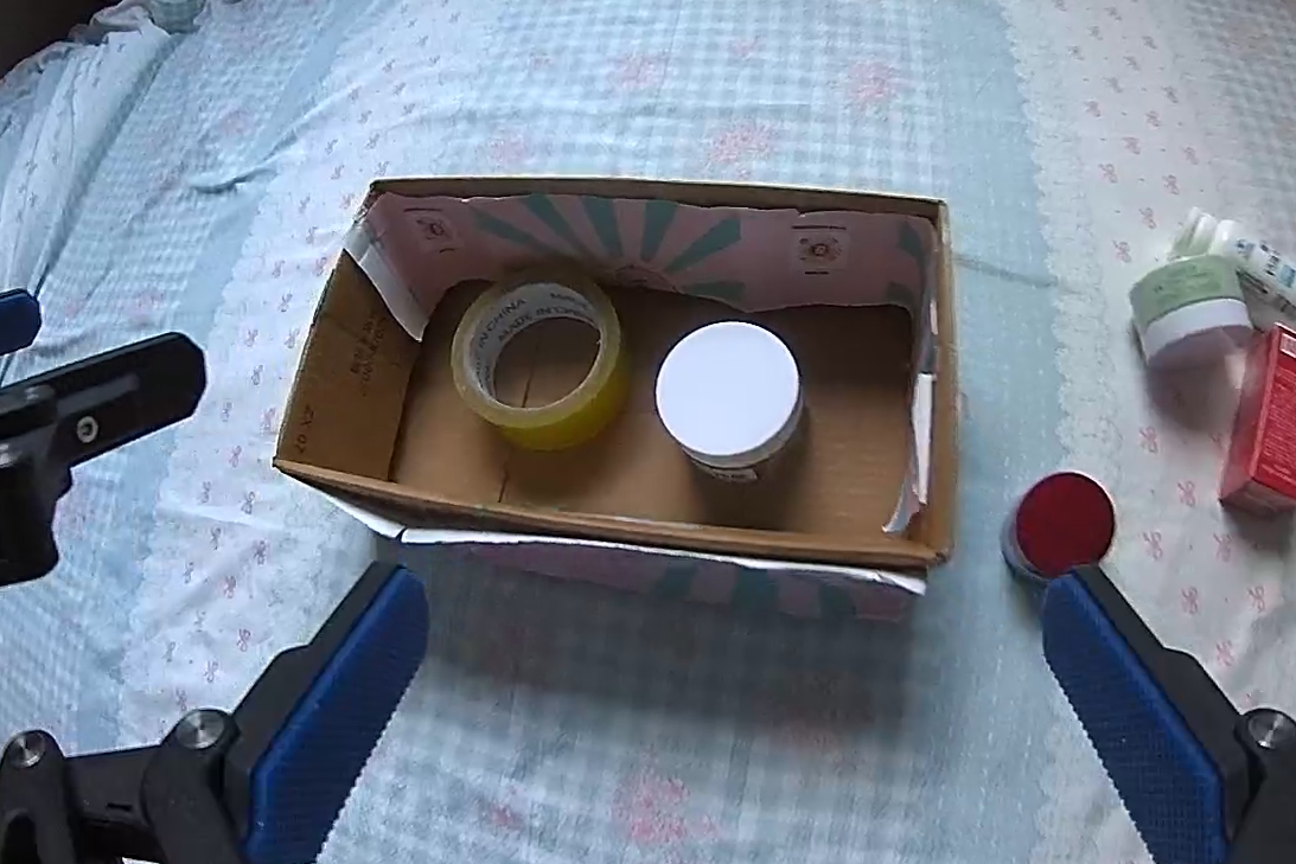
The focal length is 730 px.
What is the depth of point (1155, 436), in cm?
35.6
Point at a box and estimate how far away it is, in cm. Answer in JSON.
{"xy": [850, 274], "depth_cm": 37.5}
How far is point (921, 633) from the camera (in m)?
0.333
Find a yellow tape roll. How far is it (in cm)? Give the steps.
Location: (522, 300)
Endpoints: (525, 272), (551, 449)
Size in pixels = √((551 - 525)² + (449 - 272)²) = 179 px
True size ≈ 9.9 cm
Depth = focal length · true size / size in pixels = 730 · 9.9 / 179 = 40.4 cm
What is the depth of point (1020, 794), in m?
0.290
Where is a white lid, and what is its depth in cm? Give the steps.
Location: (726, 381)
Endpoints: (656, 393), (799, 393)
Size in pixels = 799 - 656 = 143 px
True size ≈ 6.8 cm
Depth = focal length · true size / size in pixels = 730 · 6.8 / 143 = 34.7 cm
